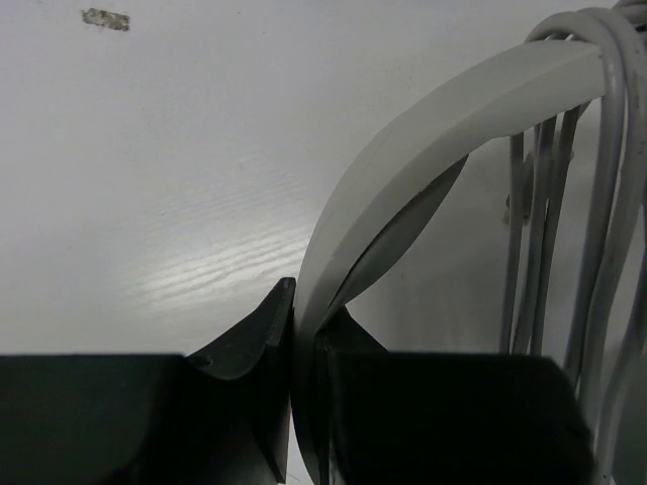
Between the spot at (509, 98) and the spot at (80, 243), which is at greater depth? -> I think the spot at (80, 243).
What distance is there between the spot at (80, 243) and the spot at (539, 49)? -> Roughly 24.6 cm in a straight line.
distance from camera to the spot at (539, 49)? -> The spot at (539, 49) sits about 7.8 cm away.
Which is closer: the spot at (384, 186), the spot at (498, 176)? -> The spot at (384, 186) is closer to the camera.
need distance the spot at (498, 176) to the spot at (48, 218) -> I'd say 26.0 cm.
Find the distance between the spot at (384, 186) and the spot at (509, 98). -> Roughly 2.8 cm.
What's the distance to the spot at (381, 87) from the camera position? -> Looks like 21.6 cm.
